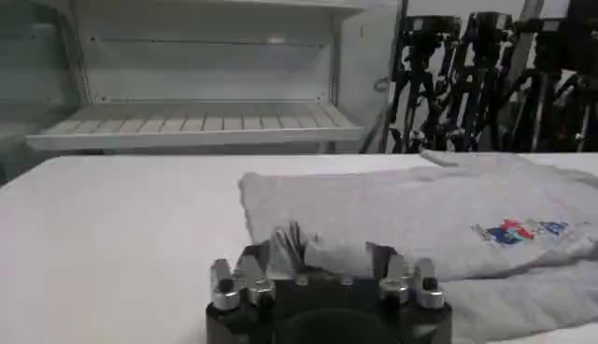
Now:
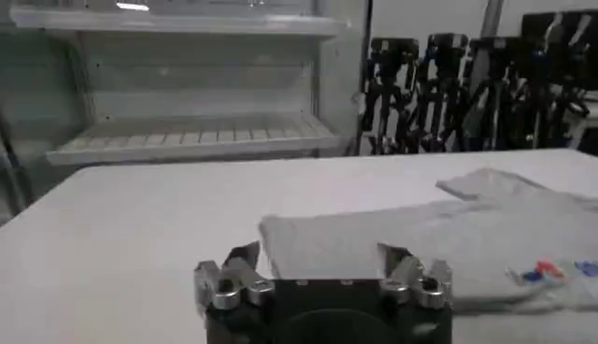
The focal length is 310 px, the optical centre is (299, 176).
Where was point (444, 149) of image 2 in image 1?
[475, 146]
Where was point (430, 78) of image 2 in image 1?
[466, 64]
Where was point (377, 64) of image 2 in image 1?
[407, 46]
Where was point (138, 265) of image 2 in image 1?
[86, 316]
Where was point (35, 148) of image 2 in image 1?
[17, 131]
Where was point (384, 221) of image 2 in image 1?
[437, 250]
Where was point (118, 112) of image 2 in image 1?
[115, 93]
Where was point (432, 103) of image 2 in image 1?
[466, 93]
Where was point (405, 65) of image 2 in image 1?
[441, 49]
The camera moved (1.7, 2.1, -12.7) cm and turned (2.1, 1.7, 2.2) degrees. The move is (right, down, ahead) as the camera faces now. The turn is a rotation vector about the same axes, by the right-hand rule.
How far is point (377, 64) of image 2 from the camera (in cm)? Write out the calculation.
Same point in image 1: (407, 46)
Lens distortion: small
Corrected for the turn = (407, 46) rotated by (-2.1, -1.7, -2.2) degrees = (391, 57)
Parallax in x = 391 - 377 = 14 px
Pixels from centre = 391 - 299 = 92 px
Depth = (focal length * move right - pixels from centre * move ahead) / parallax = (310 * 1.7 - 92 * (-12.7)) / 14 = (527 - (-1168.4)) / 14 = 1695.4 / 14 = 121.1 cm
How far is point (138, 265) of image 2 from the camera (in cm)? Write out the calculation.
Same point in image 1: (86, 316)
Lens distortion: small
Corrected for the turn = (86, 316) rotated by (-2.1, -1.7, -2.2) degrees = (74, 342)
Parallax in y = 342 - 265 = 77 px
Pixels from centre = 342 - 176 = 166 px
Depth = (focal length * move down - pixels from centre * move ahead) / parallax = (310 * 2.1 - 166 * (-12.7)) / 77 = (651 - (-2108.2)) / 77 = 2759.2 / 77 = 35.8 cm
